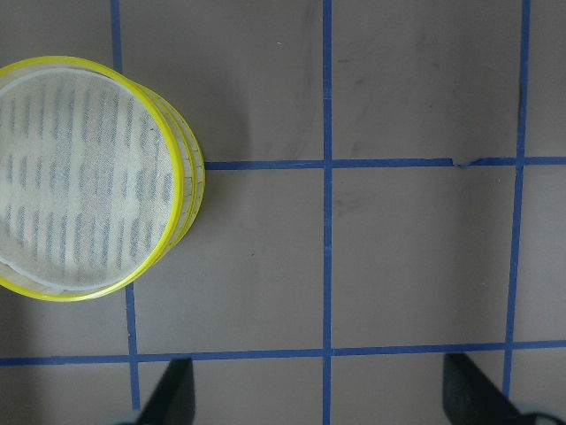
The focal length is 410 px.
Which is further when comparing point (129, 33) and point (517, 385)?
point (517, 385)

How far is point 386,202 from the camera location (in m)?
0.499

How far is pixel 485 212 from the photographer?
0.506 m

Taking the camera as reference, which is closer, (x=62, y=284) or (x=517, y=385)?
(x=62, y=284)

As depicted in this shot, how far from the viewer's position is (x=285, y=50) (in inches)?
18.55

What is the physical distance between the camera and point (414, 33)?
18.66 inches

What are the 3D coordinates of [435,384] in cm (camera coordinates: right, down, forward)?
(19.7, 22.2, 53.2)

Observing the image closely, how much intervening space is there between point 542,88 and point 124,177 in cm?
48.7

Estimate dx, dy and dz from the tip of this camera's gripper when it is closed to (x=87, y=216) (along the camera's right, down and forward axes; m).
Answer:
(-0.207, -0.055, 0.246)

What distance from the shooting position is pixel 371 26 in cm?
47.1

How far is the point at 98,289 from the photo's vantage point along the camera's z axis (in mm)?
396

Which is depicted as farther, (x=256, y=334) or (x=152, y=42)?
(x=256, y=334)

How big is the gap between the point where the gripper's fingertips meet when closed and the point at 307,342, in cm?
37.4

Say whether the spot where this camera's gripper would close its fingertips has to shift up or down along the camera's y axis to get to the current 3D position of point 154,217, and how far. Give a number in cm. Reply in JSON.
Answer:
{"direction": "up", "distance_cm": 5.4}

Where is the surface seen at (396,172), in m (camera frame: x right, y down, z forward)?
(0.135, -0.050, 0.495)

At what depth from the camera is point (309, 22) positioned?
0.468m

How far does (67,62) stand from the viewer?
352 mm

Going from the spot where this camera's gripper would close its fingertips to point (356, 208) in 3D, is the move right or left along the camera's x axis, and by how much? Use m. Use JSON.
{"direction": "right", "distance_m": 0.076}

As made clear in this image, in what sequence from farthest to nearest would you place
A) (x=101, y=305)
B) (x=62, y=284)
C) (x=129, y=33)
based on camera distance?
(x=101, y=305) → (x=129, y=33) → (x=62, y=284)

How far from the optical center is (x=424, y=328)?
0.522 m

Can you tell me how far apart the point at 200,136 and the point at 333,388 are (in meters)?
0.357

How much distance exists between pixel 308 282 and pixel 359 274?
0.064 metres

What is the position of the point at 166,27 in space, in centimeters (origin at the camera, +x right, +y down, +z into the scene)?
(-13.3, -21.1, 46.3)

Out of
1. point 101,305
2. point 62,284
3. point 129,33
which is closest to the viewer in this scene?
point 62,284

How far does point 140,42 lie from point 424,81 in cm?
33.0

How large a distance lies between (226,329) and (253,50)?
1.107 ft

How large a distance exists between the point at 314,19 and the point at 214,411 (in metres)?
0.494
